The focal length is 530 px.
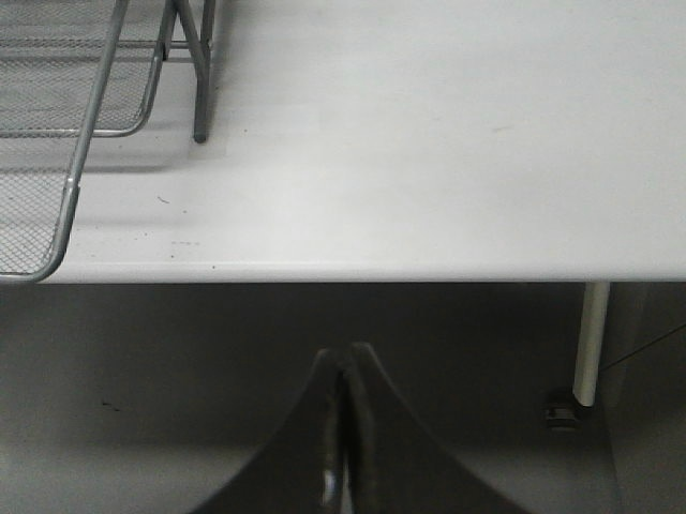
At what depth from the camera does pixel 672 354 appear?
2.453 ft

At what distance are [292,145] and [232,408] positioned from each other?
31.88 inches

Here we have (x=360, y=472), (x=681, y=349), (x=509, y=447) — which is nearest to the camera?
(x=360, y=472)

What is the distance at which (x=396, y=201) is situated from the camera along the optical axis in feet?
1.32

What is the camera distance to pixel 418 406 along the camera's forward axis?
108.4cm

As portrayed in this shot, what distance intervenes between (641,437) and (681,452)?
5.32 inches

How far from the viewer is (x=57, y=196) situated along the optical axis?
0.41 meters

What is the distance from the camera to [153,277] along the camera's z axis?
0.39 metres

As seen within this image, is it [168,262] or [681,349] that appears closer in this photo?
[168,262]

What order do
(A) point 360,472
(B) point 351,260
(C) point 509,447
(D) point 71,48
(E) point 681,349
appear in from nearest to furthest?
1. (A) point 360,472
2. (B) point 351,260
3. (D) point 71,48
4. (E) point 681,349
5. (C) point 509,447

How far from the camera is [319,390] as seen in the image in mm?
92

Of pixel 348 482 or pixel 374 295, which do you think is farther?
pixel 374 295

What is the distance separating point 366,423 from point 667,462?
902mm

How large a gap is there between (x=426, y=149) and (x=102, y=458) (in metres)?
0.99

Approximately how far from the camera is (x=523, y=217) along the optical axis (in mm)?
395

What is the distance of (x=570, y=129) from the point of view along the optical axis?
0.43 m

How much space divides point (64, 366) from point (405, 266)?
40.47 inches

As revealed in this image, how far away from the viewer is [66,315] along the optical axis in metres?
1.19

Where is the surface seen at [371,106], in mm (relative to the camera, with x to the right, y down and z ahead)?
(27, -116, 444)

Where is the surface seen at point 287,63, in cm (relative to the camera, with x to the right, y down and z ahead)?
(-4.6, -15.9, 46.7)

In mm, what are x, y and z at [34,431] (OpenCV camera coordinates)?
(-628, 384, 1097)

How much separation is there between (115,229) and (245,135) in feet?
0.41

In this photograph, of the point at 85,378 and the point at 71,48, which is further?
the point at 85,378
